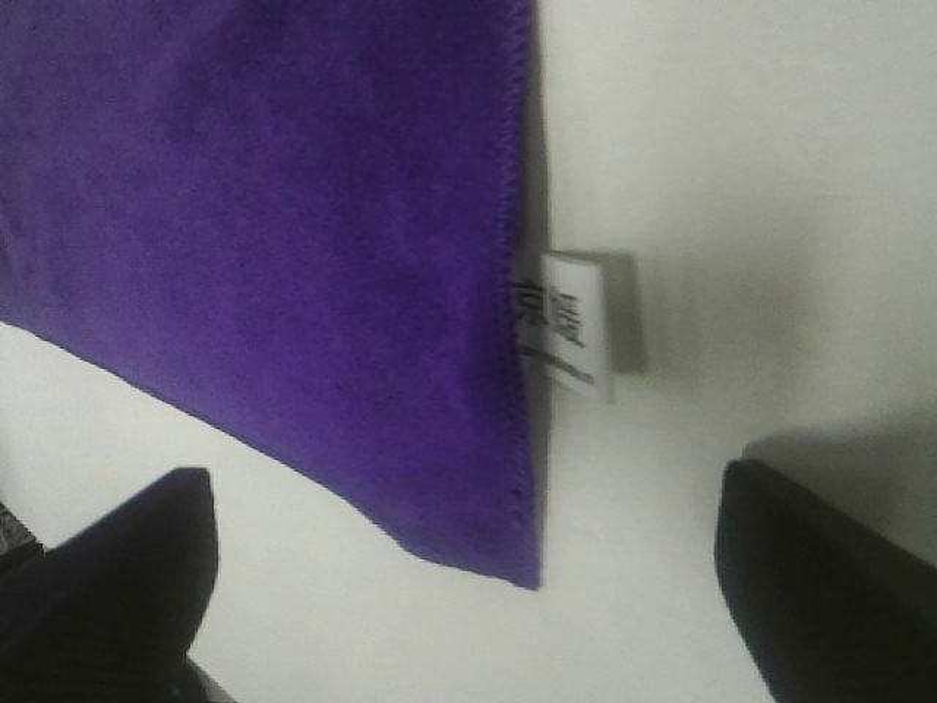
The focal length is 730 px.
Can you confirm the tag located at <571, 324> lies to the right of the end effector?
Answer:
yes
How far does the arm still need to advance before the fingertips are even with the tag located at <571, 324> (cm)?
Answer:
0.6 cm
